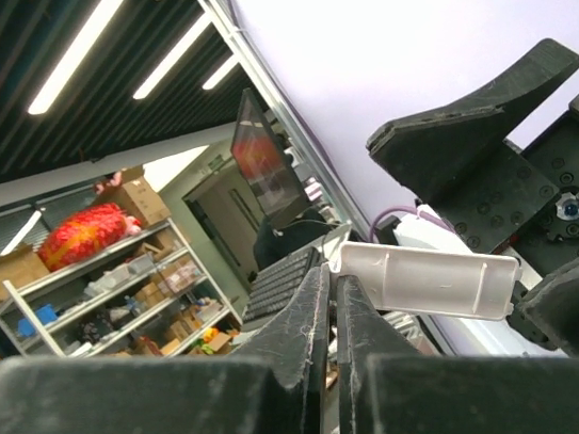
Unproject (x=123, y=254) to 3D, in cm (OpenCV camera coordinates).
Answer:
(-134.1, 30.8, 392.8)

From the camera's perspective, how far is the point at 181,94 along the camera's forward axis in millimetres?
4258

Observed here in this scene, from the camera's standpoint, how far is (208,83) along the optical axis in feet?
14.193

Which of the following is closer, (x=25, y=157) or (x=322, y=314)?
(x=322, y=314)

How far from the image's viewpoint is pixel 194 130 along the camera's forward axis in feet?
16.602

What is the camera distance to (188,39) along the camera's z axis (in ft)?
11.431

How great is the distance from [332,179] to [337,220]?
117mm

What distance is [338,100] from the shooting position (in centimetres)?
80.4

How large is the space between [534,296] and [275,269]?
91.7cm

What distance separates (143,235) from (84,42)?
5.482 ft

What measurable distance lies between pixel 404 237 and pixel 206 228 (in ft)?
14.774

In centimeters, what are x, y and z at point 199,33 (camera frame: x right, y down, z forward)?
(-63.9, -133.4, 347.3)

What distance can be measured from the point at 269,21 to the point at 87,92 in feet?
9.766

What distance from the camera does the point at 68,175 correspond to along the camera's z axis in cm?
413.0

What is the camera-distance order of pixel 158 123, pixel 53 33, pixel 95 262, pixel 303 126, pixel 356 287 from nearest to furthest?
pixel 356 287, pixel 303 126, pixel 53 33, pixel 95 262, pixel 158 123

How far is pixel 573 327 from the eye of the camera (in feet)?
0.508

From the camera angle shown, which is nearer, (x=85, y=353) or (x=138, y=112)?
(x=85, y=353)

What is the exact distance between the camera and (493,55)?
65.2 centimetres

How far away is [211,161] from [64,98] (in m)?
1.702

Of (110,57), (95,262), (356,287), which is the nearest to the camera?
(356,287)

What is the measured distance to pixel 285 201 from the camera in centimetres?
85.3

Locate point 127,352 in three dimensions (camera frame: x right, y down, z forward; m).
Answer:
(-1.220, 1.034, 3.637)

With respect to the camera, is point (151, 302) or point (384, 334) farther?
point (151, 302)
